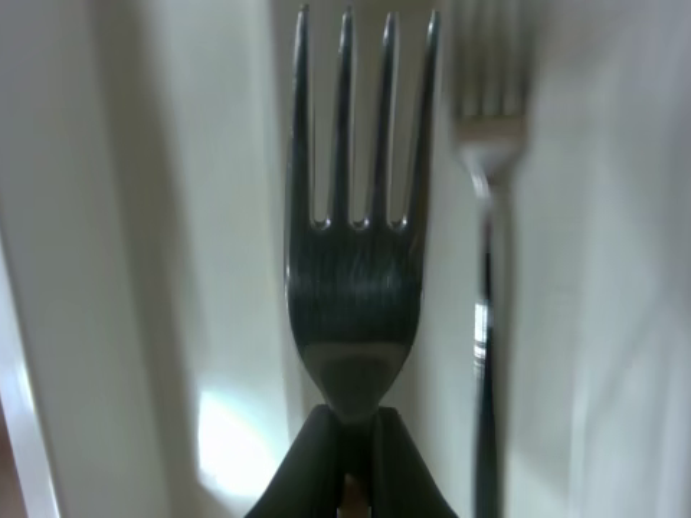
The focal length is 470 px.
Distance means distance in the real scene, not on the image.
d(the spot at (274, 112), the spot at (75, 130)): 80 mm.
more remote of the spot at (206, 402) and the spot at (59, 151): The spot at (206, 402).
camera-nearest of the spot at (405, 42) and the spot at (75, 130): The spot at (405, 42).
